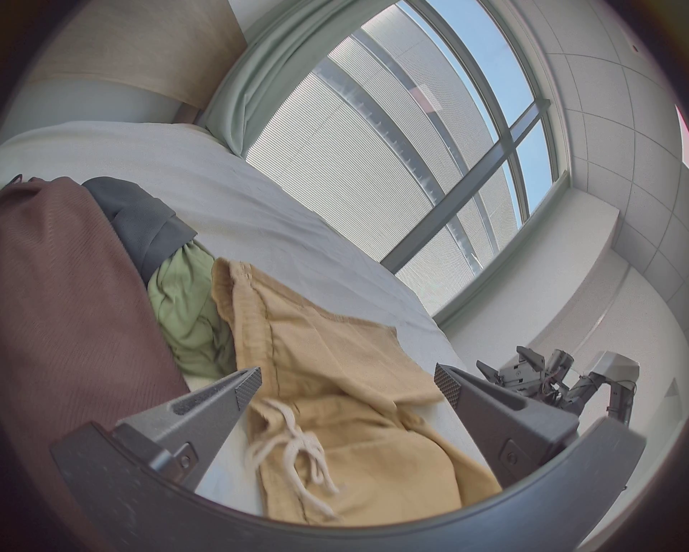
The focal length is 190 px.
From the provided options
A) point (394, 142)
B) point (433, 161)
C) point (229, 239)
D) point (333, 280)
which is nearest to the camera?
point (229, 239)

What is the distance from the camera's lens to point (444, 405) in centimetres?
38.9

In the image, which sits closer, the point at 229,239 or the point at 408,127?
the point at 229,239

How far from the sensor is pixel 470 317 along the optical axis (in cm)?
177.7

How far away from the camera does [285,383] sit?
0.431 feet

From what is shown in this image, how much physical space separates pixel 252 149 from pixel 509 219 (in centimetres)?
239.9

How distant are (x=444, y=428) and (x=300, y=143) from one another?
1.289 meters

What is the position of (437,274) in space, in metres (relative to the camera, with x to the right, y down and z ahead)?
(0.891, -0.023, 1.664)

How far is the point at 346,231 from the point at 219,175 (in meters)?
0.951

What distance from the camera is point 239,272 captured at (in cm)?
15.0

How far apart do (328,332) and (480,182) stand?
64.90 inches

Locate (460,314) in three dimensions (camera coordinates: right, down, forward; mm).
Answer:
(1313, 424, 1856)

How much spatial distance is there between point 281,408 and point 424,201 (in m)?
1.544

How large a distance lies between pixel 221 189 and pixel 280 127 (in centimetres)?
71.6

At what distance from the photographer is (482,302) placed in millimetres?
1741

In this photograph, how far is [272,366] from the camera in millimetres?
129

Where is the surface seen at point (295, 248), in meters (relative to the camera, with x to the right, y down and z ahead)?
(-0.121, -0.072, 0.453)

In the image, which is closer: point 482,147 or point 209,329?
point 209,329

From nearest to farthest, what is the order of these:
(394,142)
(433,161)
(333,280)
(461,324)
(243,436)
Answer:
(243,436)
(333,280)
(394,142)
(433,161)
(461,324)

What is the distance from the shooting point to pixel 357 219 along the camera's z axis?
49.52 inches

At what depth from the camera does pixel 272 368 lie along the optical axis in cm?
12.9

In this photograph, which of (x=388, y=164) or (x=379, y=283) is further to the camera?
(x=388, y=164)

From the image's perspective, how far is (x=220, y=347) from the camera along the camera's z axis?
5.47 inches
